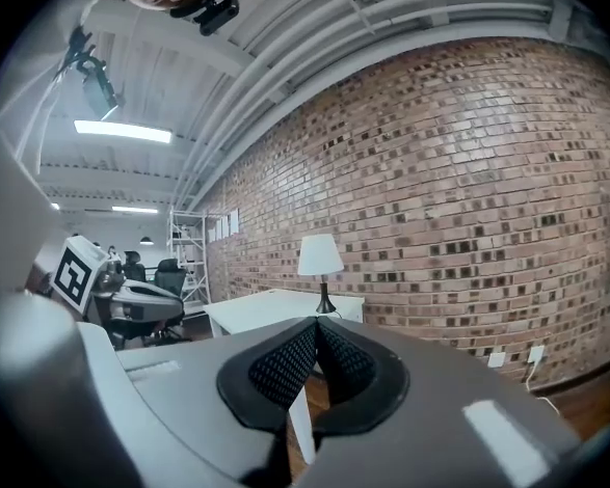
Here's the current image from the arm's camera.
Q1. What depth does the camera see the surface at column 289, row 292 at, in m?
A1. 1.15 meters

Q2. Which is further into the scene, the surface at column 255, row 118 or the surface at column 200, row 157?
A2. the surface at column 200, row 157

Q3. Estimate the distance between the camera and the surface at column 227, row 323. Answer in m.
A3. 0.65 meters

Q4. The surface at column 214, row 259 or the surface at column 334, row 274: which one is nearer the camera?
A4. the surface at column 334, row 274

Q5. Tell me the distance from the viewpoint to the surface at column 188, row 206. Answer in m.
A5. 3.93 meters

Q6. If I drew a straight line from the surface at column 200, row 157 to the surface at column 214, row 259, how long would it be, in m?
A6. 1.64 meters

